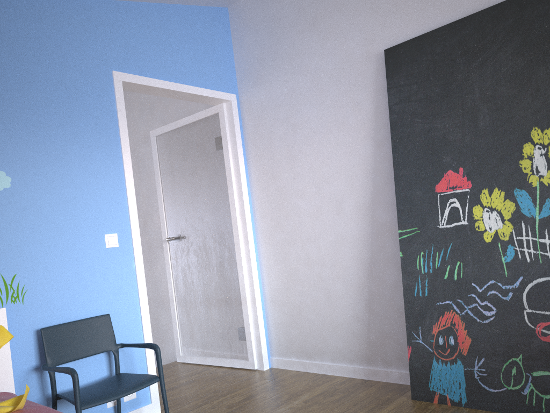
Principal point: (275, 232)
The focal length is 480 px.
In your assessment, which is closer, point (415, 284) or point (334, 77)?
point (415, 284)

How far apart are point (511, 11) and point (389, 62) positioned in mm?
674

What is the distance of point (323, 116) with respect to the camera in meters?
3.19

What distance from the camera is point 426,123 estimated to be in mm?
2625

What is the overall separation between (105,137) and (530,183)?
2335 millimetres

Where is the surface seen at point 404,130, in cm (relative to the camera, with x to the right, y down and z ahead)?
(74, -58, 271)

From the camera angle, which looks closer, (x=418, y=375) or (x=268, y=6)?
(x=418, y=375)

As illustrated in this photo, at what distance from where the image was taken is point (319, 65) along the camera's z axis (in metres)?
3.18

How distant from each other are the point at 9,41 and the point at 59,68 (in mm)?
271

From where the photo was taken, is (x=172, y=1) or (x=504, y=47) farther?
(x=172, y=1)

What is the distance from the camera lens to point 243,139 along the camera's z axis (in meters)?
3.71

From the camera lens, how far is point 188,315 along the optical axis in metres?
4.10

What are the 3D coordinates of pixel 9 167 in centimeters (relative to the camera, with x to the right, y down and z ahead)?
(-137, -33, 244)

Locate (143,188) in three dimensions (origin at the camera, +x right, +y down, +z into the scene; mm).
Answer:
(-1308, -438, 4717)

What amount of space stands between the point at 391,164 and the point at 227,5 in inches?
74.7

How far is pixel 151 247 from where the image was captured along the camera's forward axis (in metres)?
4.69

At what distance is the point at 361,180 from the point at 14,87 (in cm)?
204

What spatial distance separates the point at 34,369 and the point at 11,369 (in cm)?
16

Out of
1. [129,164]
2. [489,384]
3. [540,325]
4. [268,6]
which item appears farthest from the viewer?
[268,6]

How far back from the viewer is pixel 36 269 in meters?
2.49

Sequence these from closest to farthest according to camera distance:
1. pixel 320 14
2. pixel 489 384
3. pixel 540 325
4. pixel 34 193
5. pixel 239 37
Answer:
1. pixel 540 325
2. pixel 489 384
3. pixel 34 193
4. pixel 320 14
5. pixel 239 37

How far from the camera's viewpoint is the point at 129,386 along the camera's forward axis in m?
2.39

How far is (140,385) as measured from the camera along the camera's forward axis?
2.41 m
